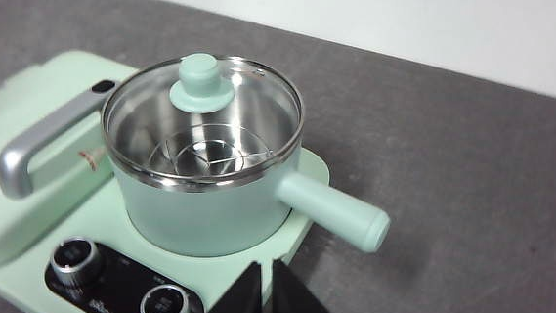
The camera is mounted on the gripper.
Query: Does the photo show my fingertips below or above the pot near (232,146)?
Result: below
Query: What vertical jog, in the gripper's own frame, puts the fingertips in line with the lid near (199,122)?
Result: 2.5 centimetres down
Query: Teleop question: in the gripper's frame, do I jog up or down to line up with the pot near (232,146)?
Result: down
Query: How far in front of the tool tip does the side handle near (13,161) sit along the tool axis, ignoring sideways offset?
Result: 21.0 centimetres
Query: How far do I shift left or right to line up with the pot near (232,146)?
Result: 2.9 centimetres left
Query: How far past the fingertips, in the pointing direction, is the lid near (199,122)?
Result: 25.4 centimetres
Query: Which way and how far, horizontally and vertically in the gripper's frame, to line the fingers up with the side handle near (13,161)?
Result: 19.0 centimetres left and 4.3 centimetres down
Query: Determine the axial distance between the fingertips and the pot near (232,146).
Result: 26.3 centimetres
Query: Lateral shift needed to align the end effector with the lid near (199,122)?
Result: 5.5 centimetres left
